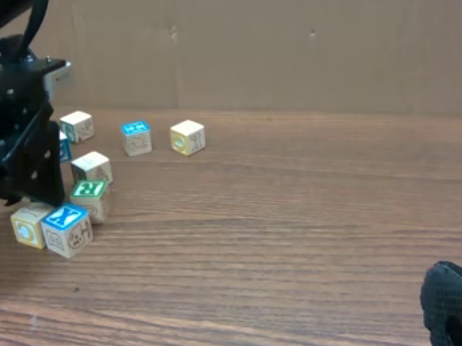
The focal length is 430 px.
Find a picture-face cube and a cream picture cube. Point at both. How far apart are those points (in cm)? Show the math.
Picture-face cube: at (89, 194), depth ~ 40.3 cm
Cream picture cube: at (187, 132), depth ~ 51.4 cm
Offset in the image plane ~ 10.1 cm
Depth offset = 51.4 - 40.3 = 11.1 cm
Distance = sqrt(offset in the image plane**2 + depth offset**2) = sqrt(10.1**2 + 11.1**2) = 15.0 cm
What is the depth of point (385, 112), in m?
0.609
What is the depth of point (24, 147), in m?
0.316
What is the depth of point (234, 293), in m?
0.329
